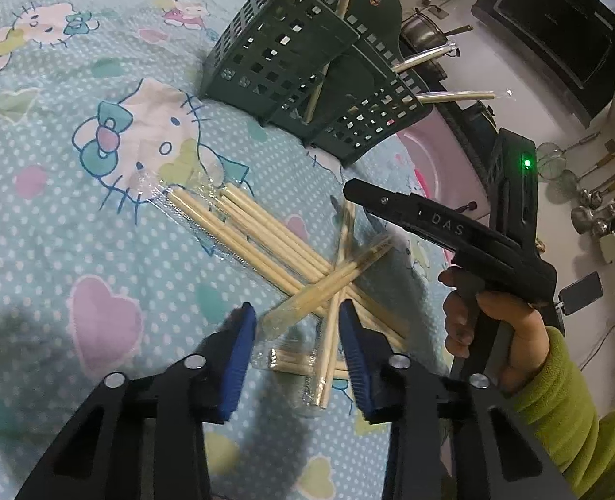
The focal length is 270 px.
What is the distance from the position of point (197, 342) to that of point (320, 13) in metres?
0.190

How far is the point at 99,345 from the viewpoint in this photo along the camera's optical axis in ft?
0.232

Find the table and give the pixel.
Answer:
(51,239)

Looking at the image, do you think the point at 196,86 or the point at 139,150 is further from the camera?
the point at 196,86

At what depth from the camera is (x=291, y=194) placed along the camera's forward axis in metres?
0.184

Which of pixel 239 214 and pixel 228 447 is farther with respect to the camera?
pixel 239 214

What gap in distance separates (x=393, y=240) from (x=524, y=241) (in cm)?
15.0

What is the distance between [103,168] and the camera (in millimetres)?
93

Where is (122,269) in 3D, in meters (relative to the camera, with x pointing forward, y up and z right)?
(0.088, -0.008, -0.071)

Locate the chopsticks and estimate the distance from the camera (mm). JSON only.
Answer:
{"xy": [271, 238], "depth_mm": 150}

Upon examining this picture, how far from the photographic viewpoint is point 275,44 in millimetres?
137

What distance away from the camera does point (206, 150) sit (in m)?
0.145

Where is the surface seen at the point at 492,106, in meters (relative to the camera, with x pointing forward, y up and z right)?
(0.898, 0.638, 0.846)

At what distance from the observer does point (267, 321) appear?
12.7 centimetres

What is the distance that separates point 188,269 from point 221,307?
0.073 ft

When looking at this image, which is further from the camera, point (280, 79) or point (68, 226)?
point (280, 79)

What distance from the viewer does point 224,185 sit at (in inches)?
5.69

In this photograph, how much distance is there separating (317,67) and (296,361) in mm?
186

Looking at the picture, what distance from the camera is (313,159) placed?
0.750 ft
